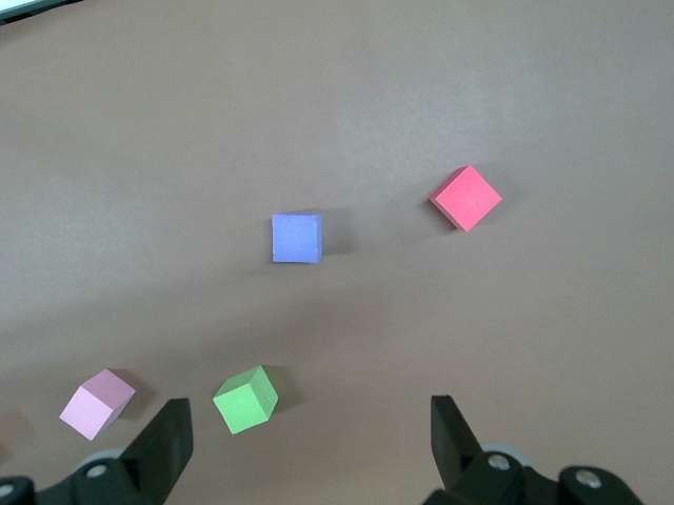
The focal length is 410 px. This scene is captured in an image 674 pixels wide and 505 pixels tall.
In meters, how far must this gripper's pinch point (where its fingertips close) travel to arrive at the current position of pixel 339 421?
0.500

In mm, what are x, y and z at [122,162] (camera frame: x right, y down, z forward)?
(-316, -133, 589)

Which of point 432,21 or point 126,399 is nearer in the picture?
point 432,21

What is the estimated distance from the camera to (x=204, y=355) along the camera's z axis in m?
0.624

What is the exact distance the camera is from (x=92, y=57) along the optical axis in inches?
22.43

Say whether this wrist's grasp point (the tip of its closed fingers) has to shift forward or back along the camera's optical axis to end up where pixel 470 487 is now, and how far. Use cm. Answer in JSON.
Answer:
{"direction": "back", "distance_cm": 6.9}

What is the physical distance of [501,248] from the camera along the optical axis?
0.567m

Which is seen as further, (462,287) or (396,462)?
(396,462)

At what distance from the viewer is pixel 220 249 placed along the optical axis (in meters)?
0.598

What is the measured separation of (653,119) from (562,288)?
9.76 inches

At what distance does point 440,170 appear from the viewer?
558 millimetres

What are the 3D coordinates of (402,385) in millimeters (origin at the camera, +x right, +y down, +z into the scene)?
(94, 196, 607)

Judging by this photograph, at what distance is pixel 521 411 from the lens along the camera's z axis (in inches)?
23.58

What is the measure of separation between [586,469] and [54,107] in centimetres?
72.8

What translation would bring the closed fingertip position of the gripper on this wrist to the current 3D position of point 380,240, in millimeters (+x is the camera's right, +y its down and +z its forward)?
(69, -79, 414)

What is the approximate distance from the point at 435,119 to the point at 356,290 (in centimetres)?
26.1

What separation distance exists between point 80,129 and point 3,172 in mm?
141

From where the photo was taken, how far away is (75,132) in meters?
0.587

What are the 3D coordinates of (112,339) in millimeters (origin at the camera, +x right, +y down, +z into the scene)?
(-355, 133, 632)

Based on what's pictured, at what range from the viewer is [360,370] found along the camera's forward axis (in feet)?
1.997

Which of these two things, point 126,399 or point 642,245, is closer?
point 642,245

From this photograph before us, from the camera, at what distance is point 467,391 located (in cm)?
60.1

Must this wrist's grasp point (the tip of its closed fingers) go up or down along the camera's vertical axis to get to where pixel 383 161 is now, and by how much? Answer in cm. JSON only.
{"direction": "up", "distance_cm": 18.7}

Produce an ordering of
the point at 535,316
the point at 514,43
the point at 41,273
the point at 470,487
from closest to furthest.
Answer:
the point at 470,487, the point at 514,43, the point at 535,316, the point at 41,273

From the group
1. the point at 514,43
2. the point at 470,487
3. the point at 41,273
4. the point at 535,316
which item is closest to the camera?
the point at 470,487

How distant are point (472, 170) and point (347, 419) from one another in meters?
0.405

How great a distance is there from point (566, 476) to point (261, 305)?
536 mm
